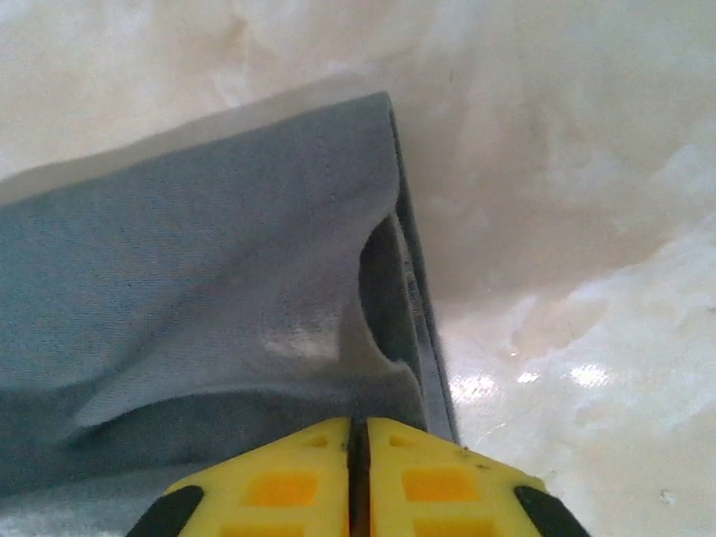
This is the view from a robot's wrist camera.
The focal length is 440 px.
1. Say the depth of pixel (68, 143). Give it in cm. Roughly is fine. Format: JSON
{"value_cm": 13}
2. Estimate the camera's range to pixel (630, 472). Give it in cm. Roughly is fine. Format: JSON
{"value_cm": 13}
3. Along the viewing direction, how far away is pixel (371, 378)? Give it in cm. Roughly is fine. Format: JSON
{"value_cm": 10}
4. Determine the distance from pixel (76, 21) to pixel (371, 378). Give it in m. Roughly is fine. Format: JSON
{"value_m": 0.12}
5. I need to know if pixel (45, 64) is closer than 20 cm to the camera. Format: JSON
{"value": true}
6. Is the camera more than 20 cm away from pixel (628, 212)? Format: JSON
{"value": false}
